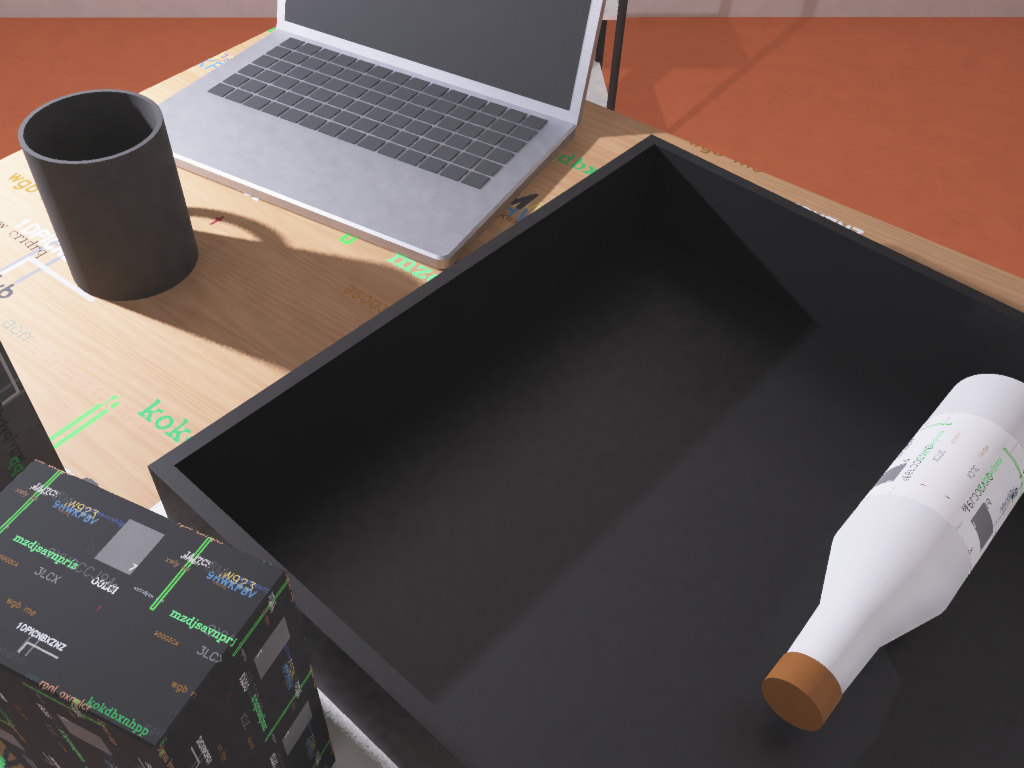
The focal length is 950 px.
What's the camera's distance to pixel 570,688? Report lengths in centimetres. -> 45.5 cm
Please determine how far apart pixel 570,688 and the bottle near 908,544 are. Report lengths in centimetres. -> 17.3 cm
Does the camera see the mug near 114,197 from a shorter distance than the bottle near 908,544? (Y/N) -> N
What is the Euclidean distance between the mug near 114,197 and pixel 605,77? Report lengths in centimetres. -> 212.0 cm
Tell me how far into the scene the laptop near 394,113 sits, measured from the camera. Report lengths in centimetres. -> 78.4 cm
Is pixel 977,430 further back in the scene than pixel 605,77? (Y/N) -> N
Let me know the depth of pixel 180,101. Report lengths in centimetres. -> 78.6 cm
